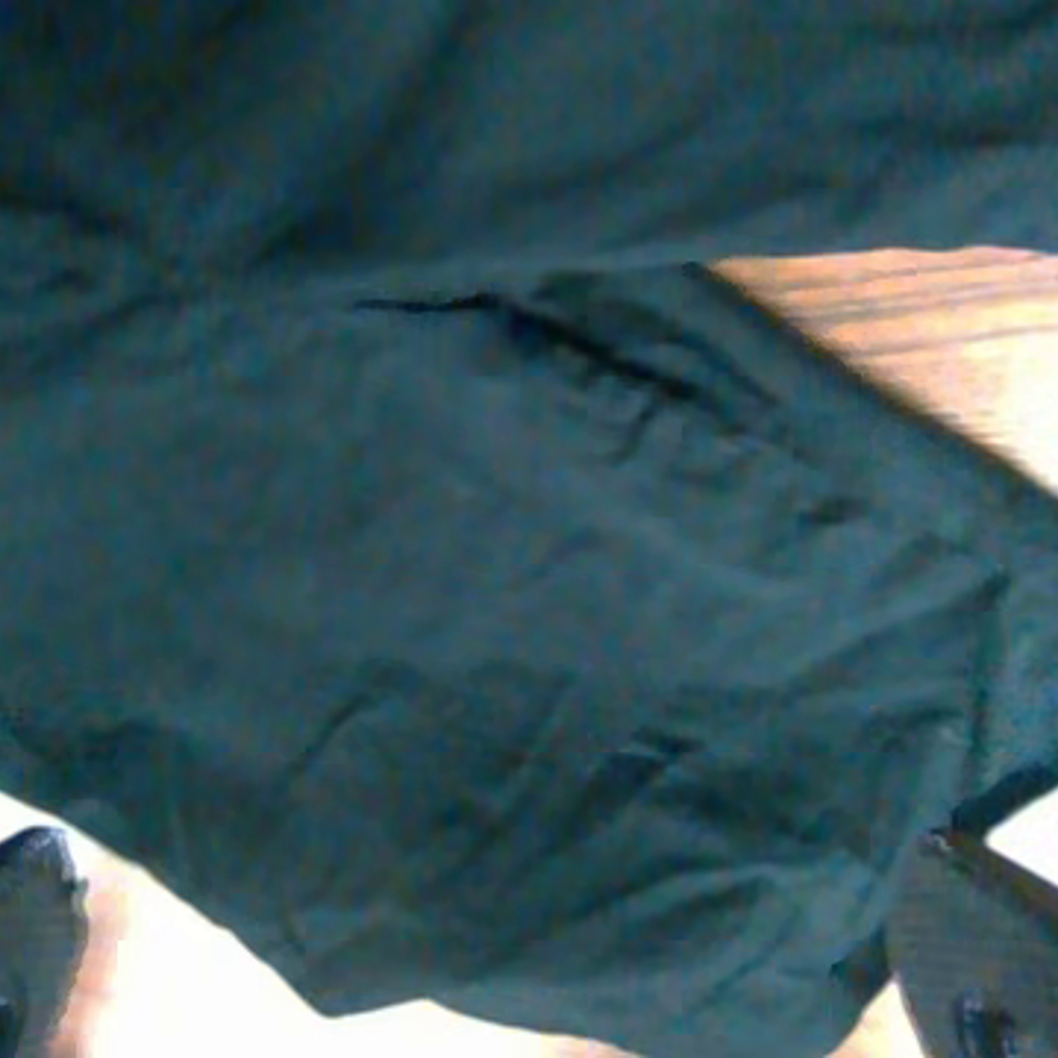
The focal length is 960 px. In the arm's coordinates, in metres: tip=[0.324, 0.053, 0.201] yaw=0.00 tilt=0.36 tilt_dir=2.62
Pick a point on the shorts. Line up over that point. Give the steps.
Shorts: pixel (433, 530)
Where the gripper would land: (704, 482)
Offset right in the picture ~ -0.087 m
Offset up in the picture ~ -0.023 m
Picture right, in the arm's axes = (cos(yaw), sin(yaw)) = (cos(0.00), sin(0.00)) = (1.000, 0.000)
Picture up, in the arm's axes = (-sin(yaw), cos(yaw)) = (0.000, 1.000)
Move = offset right * picture right + offset up * picture up = -0.087 * (1.000, 0.000) + (-0.023) * (0.000, 1.000) = (-0.087, -0.023) m
New position = tip + move = (0.324, 0.053) + (-0.087, -0.023) = (0.237, 0.030) m
Length of the move = sqrt((-0.087)**2 + (-0.023)**2) = 0.090 m
Lined up before the move (within 0.02 m)? 0.090 >= 0.02, so no
